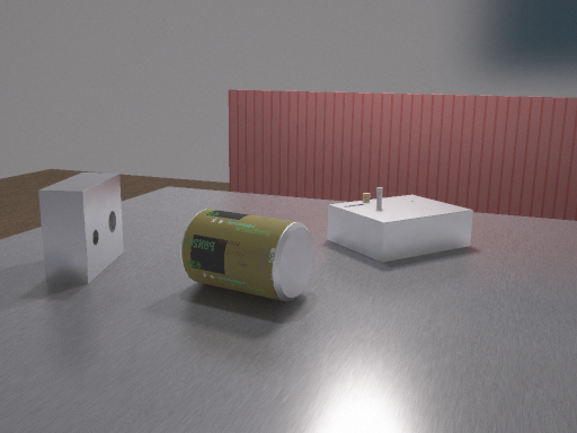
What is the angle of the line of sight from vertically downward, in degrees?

77

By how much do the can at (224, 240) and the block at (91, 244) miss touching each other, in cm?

9.6

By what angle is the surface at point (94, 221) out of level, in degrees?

90

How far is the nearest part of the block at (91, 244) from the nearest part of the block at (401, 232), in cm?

25.2

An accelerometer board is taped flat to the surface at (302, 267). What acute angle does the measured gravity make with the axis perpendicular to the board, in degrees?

90

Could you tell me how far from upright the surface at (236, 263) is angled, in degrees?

3

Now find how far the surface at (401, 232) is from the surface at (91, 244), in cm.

33.7

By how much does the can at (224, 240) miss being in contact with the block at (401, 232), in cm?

12.1

